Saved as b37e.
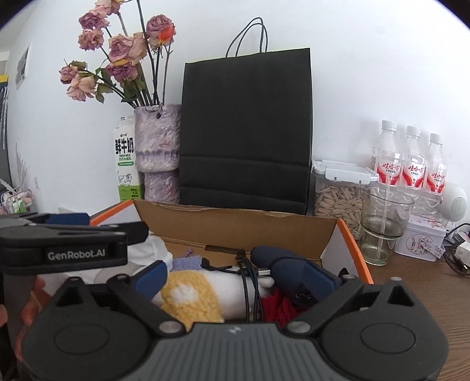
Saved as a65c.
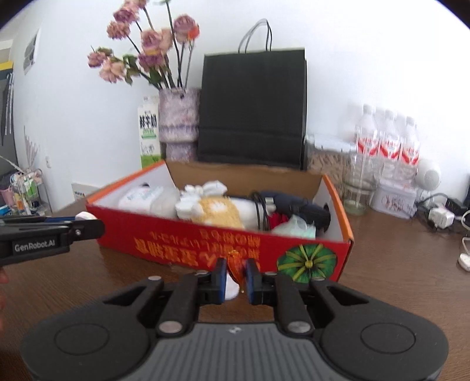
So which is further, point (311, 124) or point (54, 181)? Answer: Point (54, 181) is the more distant one.
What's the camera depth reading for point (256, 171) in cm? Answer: 40.7 cm.
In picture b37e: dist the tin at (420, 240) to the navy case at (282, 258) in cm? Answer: ~28.0 cm
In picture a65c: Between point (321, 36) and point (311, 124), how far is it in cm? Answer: approx 25.8 cm
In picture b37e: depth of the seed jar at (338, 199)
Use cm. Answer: Roughly 34.2 cm.
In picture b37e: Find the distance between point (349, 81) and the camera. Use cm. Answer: 35.3 cm from the camera.
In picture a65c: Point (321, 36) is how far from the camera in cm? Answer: It's roughly 40.0 cm from the lens.
